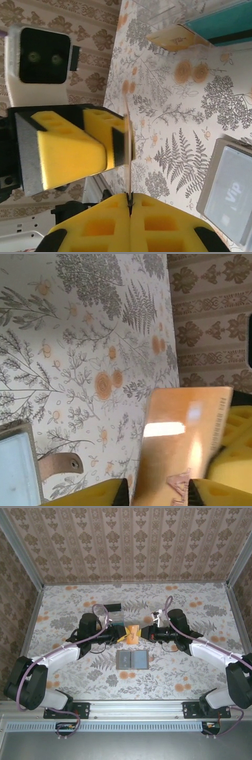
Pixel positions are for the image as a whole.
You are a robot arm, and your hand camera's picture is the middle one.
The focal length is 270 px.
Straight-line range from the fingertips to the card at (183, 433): 2.4 cm.
